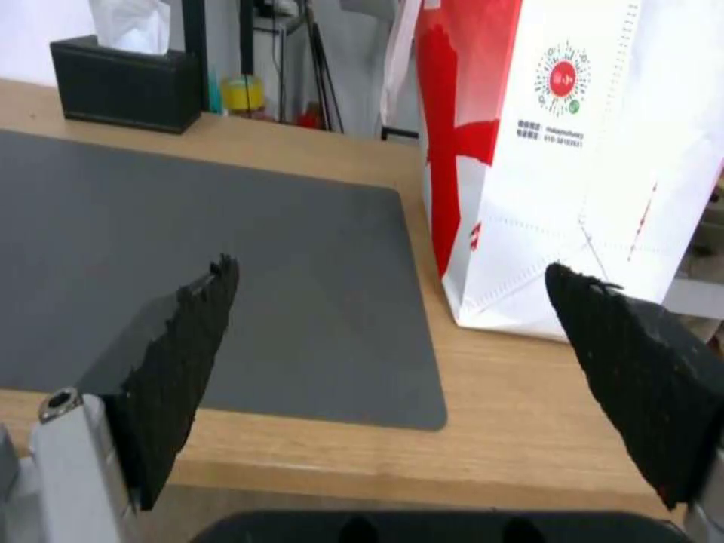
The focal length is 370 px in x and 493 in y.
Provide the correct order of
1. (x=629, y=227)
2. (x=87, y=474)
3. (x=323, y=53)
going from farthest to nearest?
(x=323, y=53), (x=629, y=227), (x=87, y=474)

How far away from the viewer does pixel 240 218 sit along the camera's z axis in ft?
1.626

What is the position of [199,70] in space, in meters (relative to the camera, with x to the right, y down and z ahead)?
(-0.338, -0.310, 0.746)

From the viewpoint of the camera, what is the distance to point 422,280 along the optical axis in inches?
18.08

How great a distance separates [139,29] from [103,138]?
16.5 centimetres

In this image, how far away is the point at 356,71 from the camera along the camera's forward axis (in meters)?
2.761

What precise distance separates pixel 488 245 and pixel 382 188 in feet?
0.944

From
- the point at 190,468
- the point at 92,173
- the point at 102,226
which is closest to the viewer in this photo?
the point at 190,468

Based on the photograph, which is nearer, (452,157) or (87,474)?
(87,474)

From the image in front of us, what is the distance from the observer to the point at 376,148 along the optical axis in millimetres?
773

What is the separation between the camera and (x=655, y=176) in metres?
0.329

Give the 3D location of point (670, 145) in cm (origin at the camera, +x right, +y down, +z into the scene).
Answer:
(26.8, -8.4, 32.1)

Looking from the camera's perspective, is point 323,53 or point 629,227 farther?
point 323,53

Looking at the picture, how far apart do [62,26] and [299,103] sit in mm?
1953

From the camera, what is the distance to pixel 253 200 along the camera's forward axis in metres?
0.534

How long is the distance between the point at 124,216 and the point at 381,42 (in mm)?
2553

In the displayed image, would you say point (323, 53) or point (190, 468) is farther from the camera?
point (323, 53)

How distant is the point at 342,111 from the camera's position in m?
2.873

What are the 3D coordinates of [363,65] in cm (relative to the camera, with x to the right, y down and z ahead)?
(-0.7, -116.1, 274.5)

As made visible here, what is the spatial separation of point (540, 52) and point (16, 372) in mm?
474

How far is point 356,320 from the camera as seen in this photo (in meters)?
0.392

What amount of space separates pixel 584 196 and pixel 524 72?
0.104 m

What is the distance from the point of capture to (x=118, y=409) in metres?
0.071
